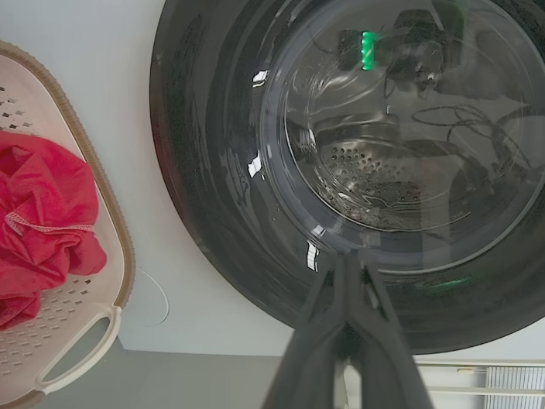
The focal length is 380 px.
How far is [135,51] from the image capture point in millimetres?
390

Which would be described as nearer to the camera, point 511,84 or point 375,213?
point 511,84

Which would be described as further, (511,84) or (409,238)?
(409,238)

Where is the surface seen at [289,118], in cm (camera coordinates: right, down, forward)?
(1.8, -8.8, 39.3)

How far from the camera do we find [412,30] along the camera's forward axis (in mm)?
315

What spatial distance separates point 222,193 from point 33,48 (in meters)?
0.24

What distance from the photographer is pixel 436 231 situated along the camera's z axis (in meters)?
0.39

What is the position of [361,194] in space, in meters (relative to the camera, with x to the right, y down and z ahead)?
(0.098, -0.010, 0.407)

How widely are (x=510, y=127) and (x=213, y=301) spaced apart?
0.41 m

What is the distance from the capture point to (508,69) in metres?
0.29

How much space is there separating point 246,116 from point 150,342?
15.24 inches

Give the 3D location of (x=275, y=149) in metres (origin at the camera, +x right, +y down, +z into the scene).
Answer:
(0.004, -0.057, 0.413)

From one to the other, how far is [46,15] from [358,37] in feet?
0.99

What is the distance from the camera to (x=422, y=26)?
0.31 metres

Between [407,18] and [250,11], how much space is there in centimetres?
13.5

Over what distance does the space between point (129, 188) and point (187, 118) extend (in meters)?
0.14

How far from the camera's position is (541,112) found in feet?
0.96

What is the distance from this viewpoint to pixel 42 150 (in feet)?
1.25

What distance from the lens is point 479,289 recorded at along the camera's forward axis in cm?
35.5

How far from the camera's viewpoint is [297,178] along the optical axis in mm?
423

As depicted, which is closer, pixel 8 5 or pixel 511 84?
pixel 511 84
